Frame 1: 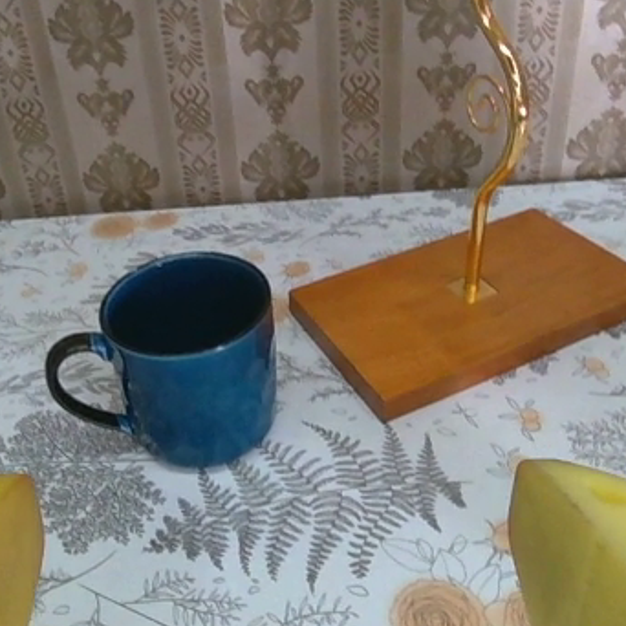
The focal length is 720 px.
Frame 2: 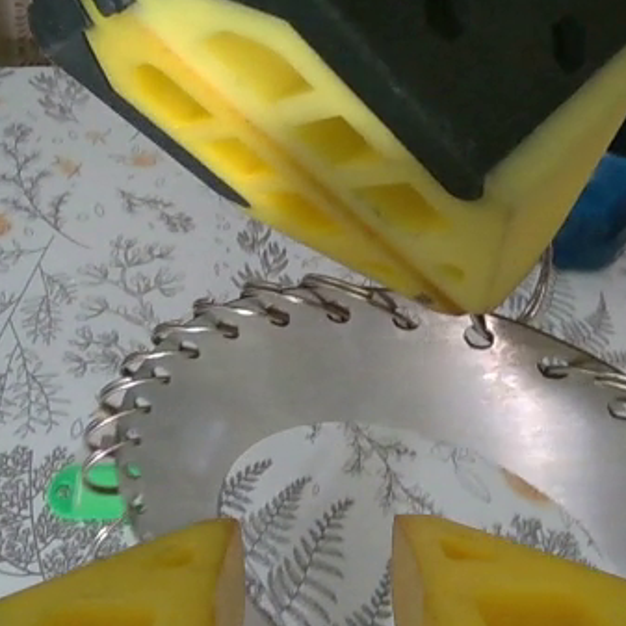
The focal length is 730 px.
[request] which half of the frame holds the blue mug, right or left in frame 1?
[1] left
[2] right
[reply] [1]
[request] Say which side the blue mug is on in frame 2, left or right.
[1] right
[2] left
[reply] [1]
